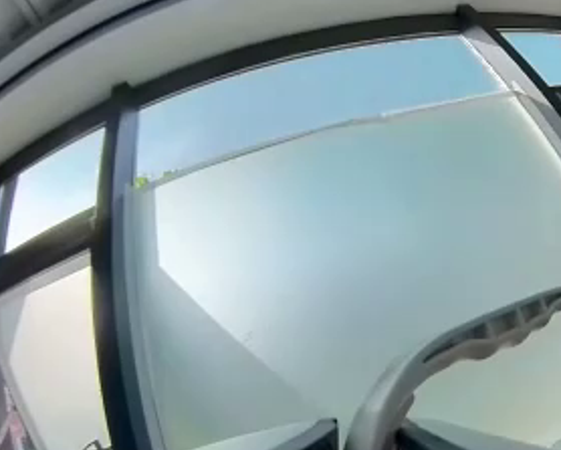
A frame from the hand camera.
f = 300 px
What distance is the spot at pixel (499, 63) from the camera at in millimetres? 1051 millimetres
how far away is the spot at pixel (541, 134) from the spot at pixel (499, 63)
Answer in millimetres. 384 millimetres
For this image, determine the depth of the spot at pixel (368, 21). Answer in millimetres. 1286 millimetres
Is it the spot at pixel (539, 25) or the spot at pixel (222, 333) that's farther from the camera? The spot at pixel (539, 25)
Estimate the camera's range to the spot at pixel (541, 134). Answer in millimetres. 911 millimetres
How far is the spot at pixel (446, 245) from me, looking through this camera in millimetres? 805 millimetres
